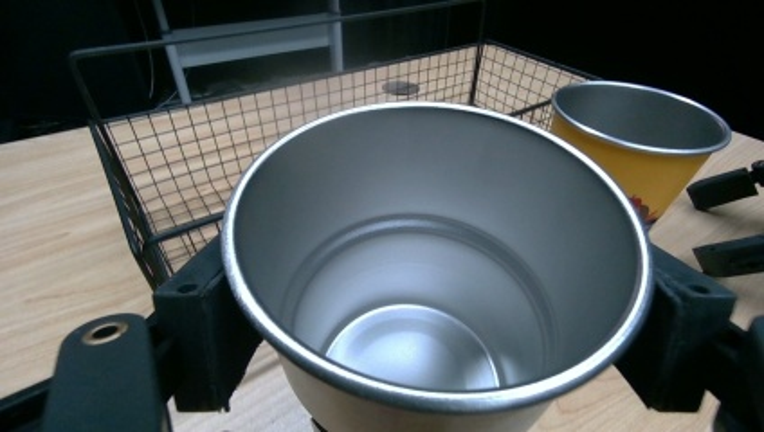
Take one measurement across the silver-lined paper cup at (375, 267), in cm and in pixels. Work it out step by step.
Actual span ≈ 6.6 cm
Edges: (226, 267), (651, 267)
Span in the image = 651 - 226 = 425 px
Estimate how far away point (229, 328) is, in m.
0.071
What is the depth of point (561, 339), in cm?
8.2
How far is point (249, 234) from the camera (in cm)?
7.2
